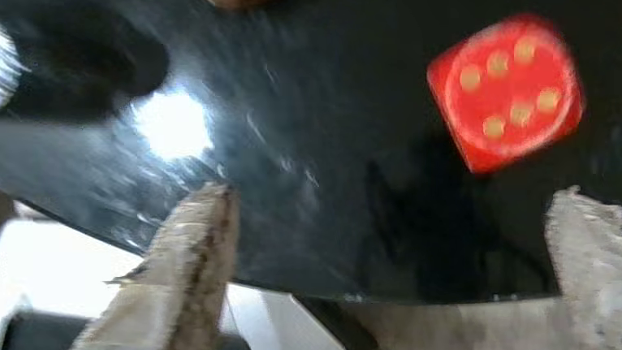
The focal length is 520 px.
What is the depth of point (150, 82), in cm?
28.5
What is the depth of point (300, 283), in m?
0.281
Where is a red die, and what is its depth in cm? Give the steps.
Pixel: (506, 89)
Endpoints: (445, 122), (573, 60)
Size in pixels = √((573 − 445)² + (122 − 60)²) = 142 px
Physical size ≈ 5.4 cm
Depth = focal length × physical size / size in pixels = 520 × 5.4 / 142 = 19.8 cm
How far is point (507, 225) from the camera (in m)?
0.258
